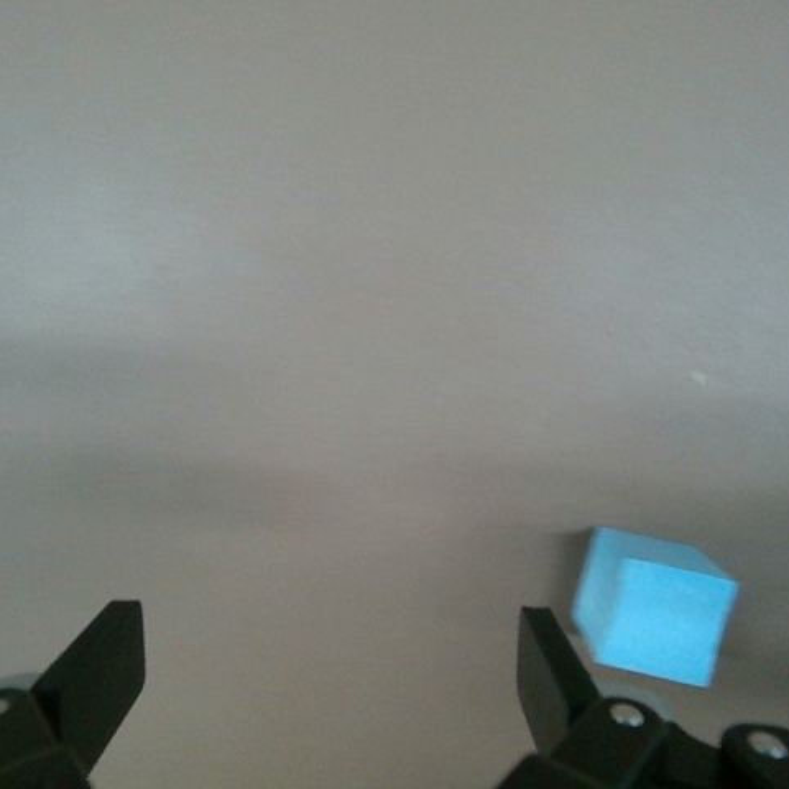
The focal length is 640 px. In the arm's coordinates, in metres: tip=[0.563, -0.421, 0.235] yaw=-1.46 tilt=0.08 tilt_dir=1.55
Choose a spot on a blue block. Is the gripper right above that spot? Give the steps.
Blue block: at (653, 600)
Spot straight below the gripper: (384, 471)
Error right in the image ≈ 0.141 m
Error up in the image ≈ -0.055 m
Image right, in the arm's axes = (cos(yaw), sin(yaw)) = (cos(-1.46), sin(-1.46)) = (0.111, -0.994)
Image up, in the arm's axes = (-sin(yaw), cos(yaw)) = (0.994, 0.111)
Move = error right * image right + error up * image up = 0.141 * (0.111, -0.994) + (-0.055) * (0.994, 0.111) = (-0.039, -0.146) m
Goal = tip + move = (0.563, -0.421) + (-0.039, -0.146) = (0.524, -0.567) m
Length of the move = sqrt((-0.039)^2 + (-0.146)^2) = 0.151 m
Lined up (within 0.02 m)? 0.151 >= 0.02, so no
